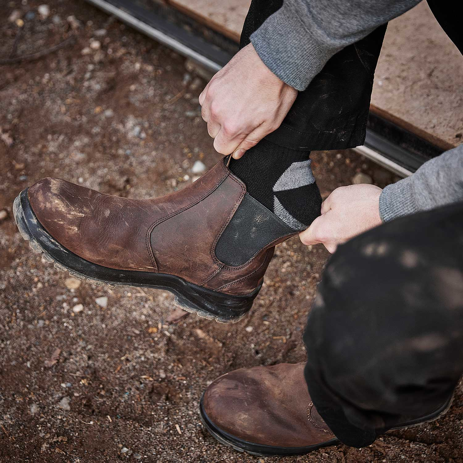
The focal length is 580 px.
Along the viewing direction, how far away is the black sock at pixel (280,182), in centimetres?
65.9 cm

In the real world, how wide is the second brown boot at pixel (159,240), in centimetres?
10.9 cm

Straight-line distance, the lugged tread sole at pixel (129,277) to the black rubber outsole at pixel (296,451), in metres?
0.290 m

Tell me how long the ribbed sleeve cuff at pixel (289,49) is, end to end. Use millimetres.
74 mm

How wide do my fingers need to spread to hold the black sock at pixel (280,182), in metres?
0.081 m

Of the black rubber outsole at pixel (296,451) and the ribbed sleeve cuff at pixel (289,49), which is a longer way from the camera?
The black rubber outsole

